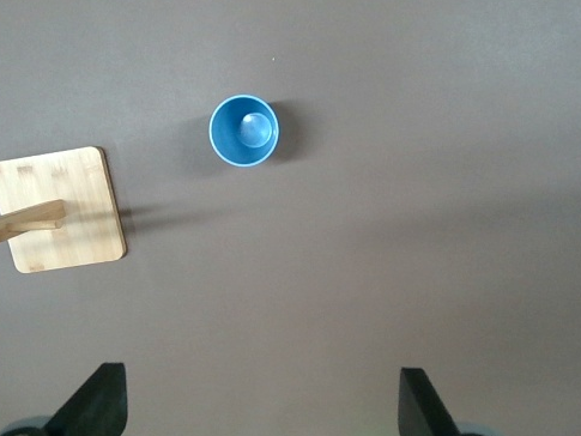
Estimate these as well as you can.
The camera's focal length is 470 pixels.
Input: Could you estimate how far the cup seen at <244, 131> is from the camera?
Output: 24.2 inches
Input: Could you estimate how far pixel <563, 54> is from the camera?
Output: 23.2 inches
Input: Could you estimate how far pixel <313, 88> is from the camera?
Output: 23.9 inches
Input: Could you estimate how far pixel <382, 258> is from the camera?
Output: 25.6 inches
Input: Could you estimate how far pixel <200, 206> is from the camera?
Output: 25.3 inches
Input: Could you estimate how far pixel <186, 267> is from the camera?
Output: 26.1 inches
